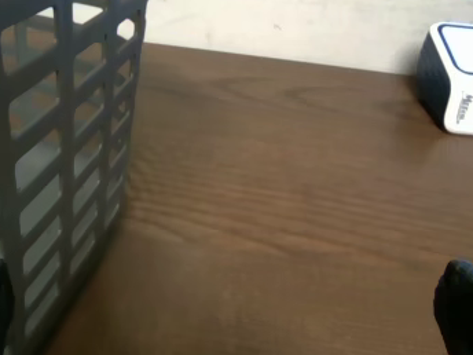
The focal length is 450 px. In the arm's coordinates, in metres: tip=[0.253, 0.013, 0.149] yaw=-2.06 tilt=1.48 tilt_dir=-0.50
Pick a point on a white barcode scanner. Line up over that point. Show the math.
White barcode scanner: at (470, 81)
Spot straight below the gripper: below the image
Error right in the image: about 0.269 m
Error up in the image: about 0.347 m
Image right, in the arm's axes = (cos(yaw), sin(yaw)) = (cos(-2.06), sin(-2.06)) = (-0.470, -0.883)
Image up, in the arm's axes = (-sin(yaw), cos(yaw)) = (0.883, -0.470)
Move = error right * image right + error up * image up = 0.269 * (-0.470, -0.883) + 0.347 * (0.883, -0.470) = (0.180, -0.401) m
Target = tip + move = (0.253, 0.013) + (0.180, -0.401) = (0.433, -0.388) m
Distance to move = sqrt(0.180^2 + (-0.401)^2) = 0.440 m
Lined up before moving (within 0.02 m)? 0.440 >= 0.02, so no
